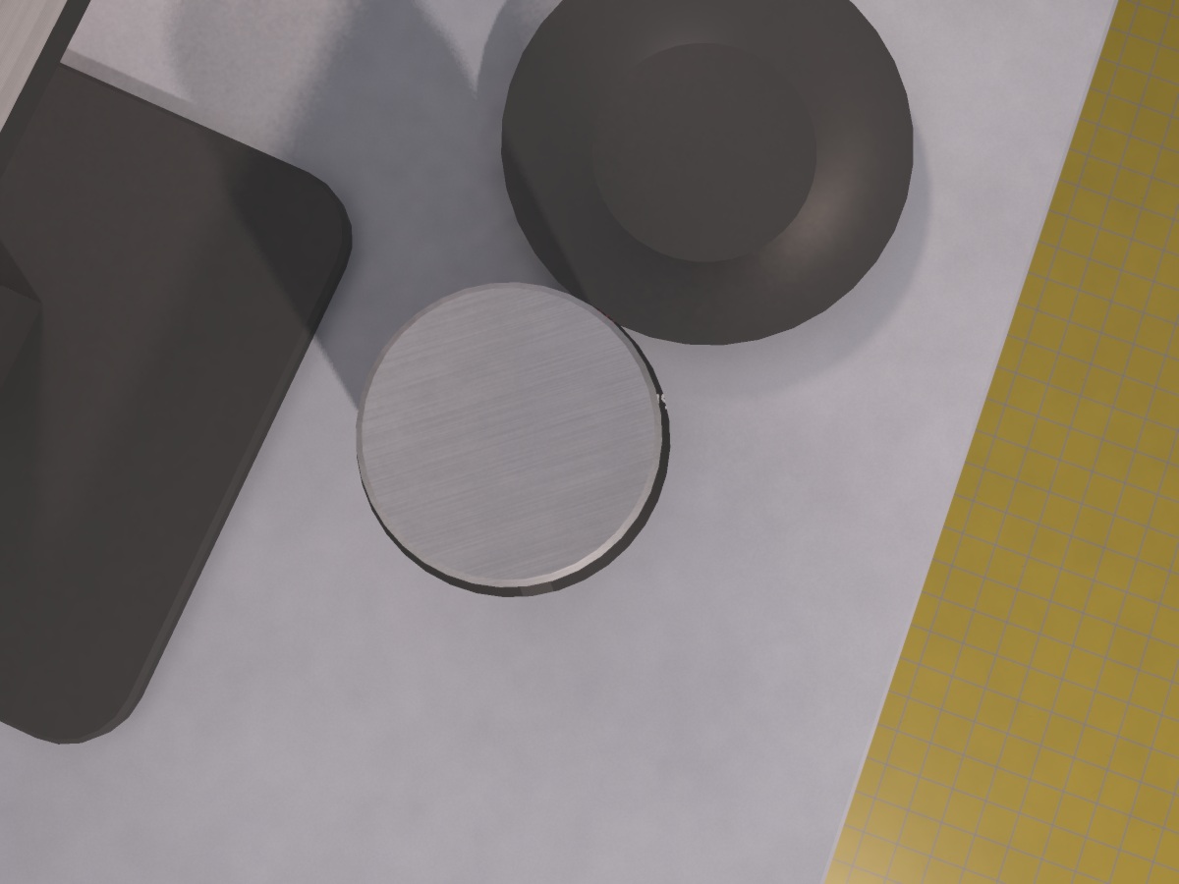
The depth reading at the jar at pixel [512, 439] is 0.297 m.
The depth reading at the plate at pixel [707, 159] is 0.414 m.
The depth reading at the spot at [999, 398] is 1.202 m.
